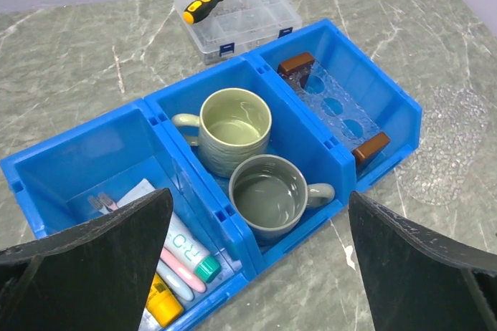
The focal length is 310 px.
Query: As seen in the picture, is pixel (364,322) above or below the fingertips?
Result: In the picture, pixel (364,322) is below the fingertips.
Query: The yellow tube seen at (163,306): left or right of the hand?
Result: Left.
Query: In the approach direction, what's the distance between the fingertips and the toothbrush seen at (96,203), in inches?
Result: 4.9 in or so.
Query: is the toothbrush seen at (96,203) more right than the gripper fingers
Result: no
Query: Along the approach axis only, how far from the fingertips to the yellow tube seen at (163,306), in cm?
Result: Approximately 0.7 cm.
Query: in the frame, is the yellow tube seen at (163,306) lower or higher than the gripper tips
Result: In the frame, the yellow tube seen at (163,306) appears lower than the gripper tips.
